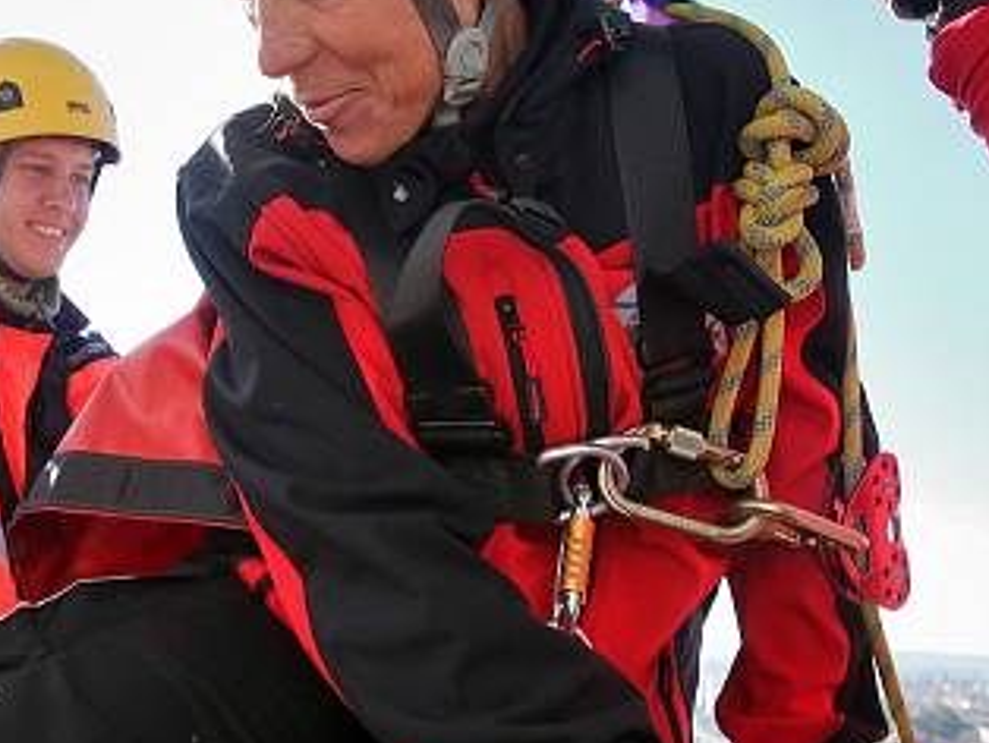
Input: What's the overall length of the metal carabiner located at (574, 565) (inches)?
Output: Best guess, 3.7 inches.
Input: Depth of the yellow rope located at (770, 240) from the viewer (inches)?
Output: Roughly 40.4 inches from the viewpoint.
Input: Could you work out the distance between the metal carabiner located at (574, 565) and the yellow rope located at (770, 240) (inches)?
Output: Approximately 10.6 inches.
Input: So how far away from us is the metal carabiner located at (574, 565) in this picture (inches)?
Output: The metal carabiner located at (574, 565) sits about 37.1 inches away.
